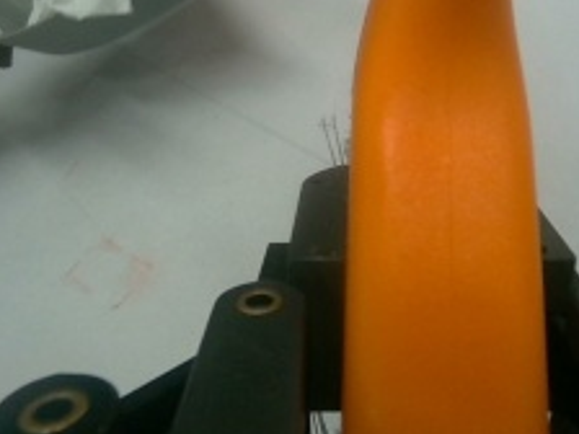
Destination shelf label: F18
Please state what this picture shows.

The picture shows a close view of a smooth orange object in front of dark gripper parts, above a pale surface with faint reddish marks and part of a grey object at the upper left.

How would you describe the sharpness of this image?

The image is somewhat soft and lacks fine detail.

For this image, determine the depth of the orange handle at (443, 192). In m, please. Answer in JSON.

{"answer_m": 0.071}

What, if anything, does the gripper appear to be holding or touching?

A smooth orange handle

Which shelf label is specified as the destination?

The specified destination shelf label is F18.

